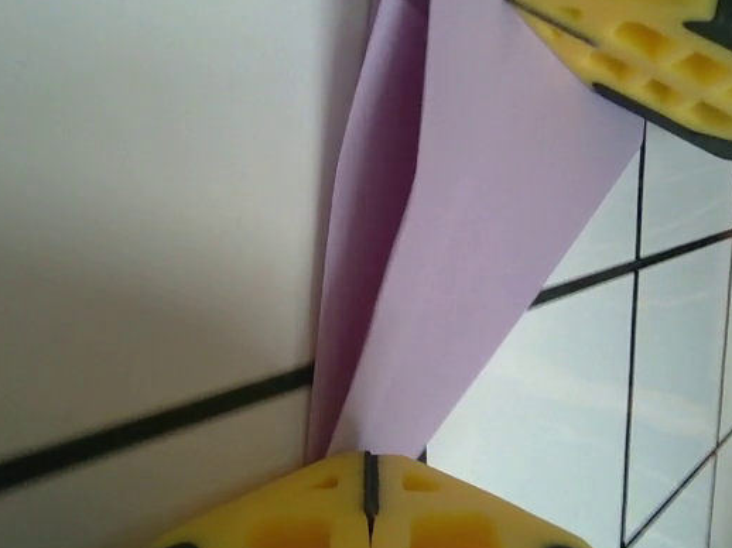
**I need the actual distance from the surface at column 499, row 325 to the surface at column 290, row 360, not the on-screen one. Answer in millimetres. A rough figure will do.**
Roughly 56 millimetres

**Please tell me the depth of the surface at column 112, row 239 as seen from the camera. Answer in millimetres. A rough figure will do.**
Roughly 67 millimetres

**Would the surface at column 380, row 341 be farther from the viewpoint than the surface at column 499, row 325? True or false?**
False

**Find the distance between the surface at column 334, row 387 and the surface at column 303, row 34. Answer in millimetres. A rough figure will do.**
Roughly 56 millimetres

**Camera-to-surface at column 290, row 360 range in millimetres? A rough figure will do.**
Roughly 87 millimetres

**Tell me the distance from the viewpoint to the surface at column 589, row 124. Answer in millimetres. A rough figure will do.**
Roughly 142 millimetres

